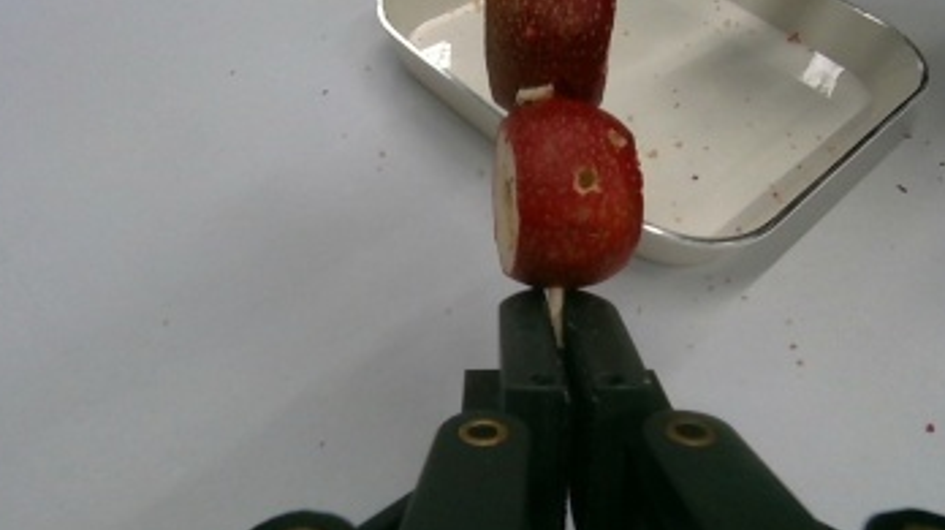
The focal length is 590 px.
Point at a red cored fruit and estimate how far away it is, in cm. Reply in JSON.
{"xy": [568, 178], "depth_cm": 7.5}
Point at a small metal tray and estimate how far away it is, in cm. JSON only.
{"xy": [764, 80], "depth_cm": 21.4}
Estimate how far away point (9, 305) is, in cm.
14.2
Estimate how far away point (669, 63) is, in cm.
21.3
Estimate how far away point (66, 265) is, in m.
0.149
